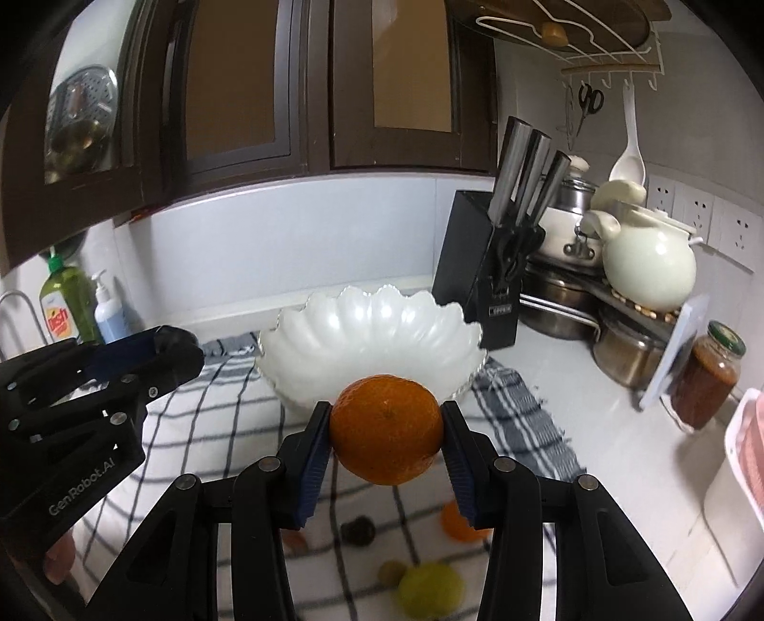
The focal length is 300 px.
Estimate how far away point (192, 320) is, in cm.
45.2
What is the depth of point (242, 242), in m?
0.426
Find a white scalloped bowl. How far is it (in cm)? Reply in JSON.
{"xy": [363, 335], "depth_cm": 45.7}
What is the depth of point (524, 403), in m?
0.333
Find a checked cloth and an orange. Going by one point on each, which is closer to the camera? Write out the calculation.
Checked cloth: pixel (229, 430), depth ≈ 30.1 cm
Orange: pixel (386, 429), depth ≈ 9.7 cm
Comparison: 9.7 < 30.1
Closer to the camera: orange
